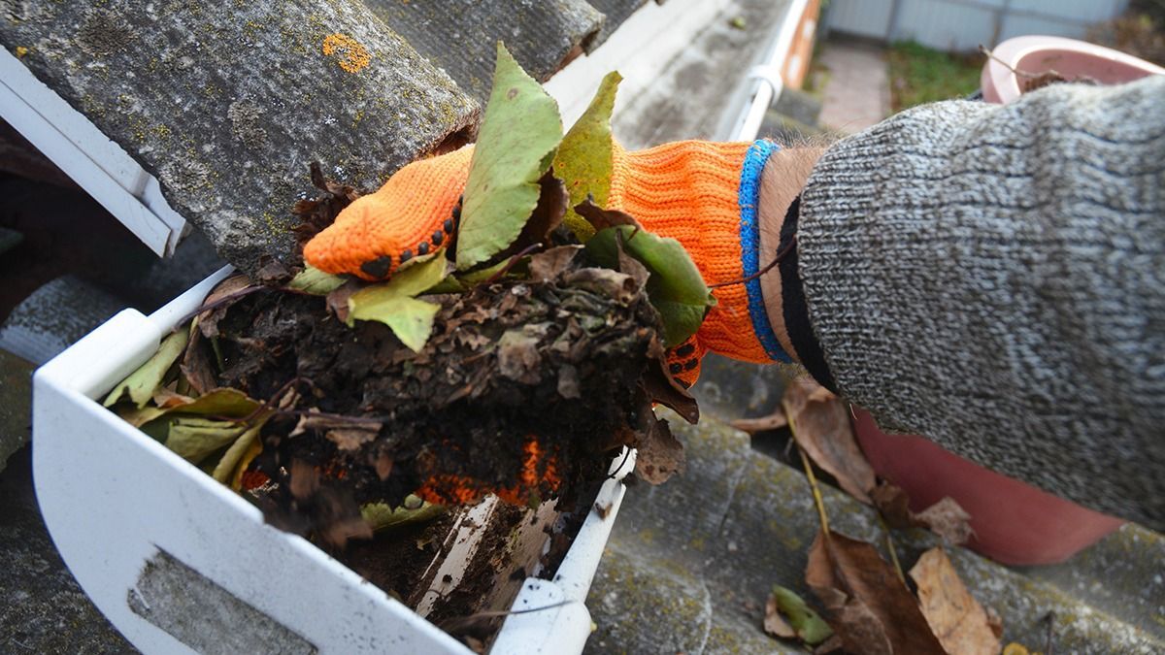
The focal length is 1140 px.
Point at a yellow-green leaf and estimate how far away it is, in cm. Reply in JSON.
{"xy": [506, 163], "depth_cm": 40.4}
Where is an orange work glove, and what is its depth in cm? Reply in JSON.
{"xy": [639, 190], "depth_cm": 46.4}
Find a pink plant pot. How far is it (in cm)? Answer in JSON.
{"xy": [983, 498], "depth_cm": 69.1}
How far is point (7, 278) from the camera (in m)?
0.633
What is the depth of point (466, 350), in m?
0.381
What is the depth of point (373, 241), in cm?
39.3
